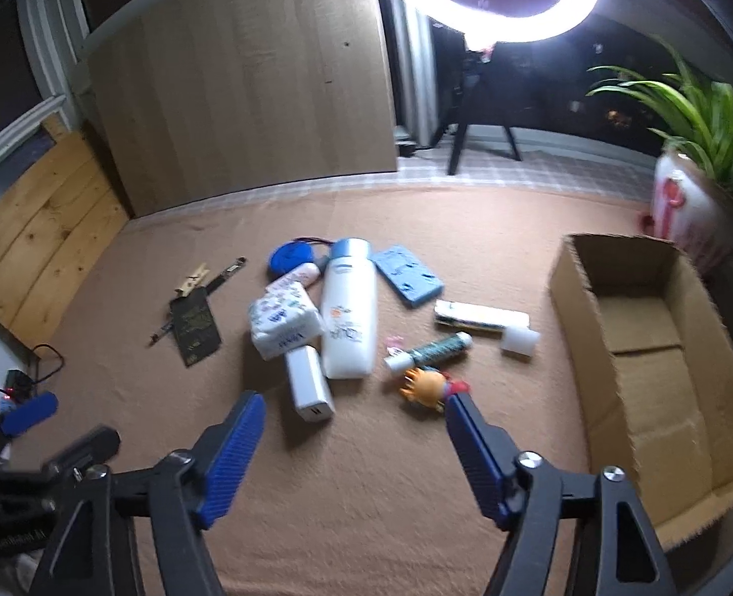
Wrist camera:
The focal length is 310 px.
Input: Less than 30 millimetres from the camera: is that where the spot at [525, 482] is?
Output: no
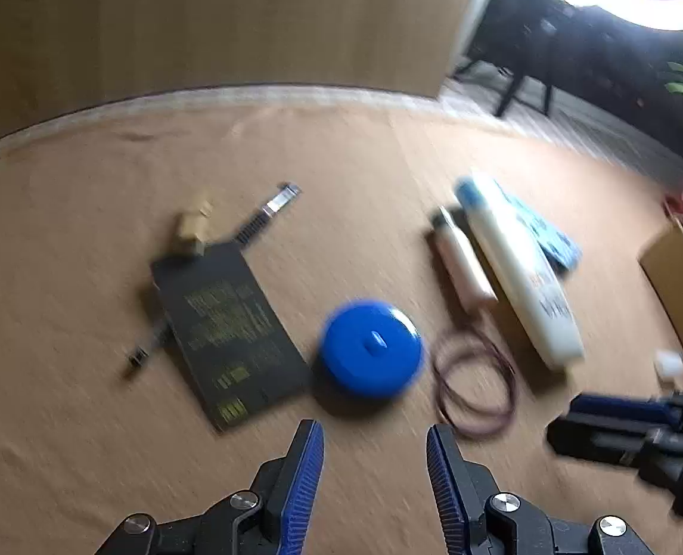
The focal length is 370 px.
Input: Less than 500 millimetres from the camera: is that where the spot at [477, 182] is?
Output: yes
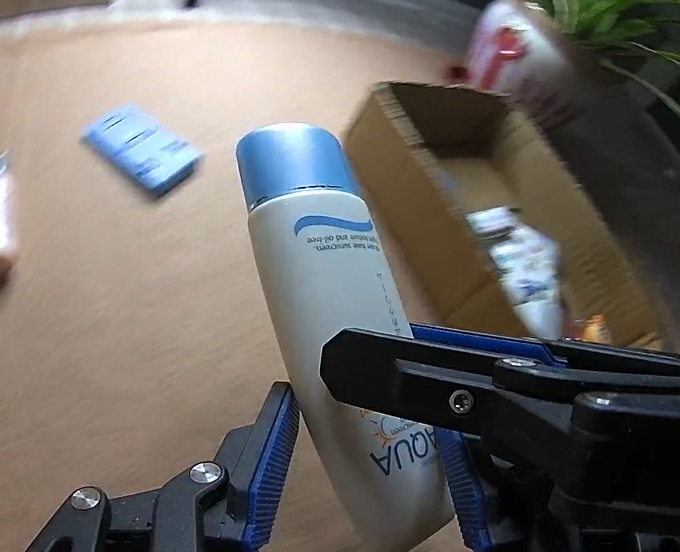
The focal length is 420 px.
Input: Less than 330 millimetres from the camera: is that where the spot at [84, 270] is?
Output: yes
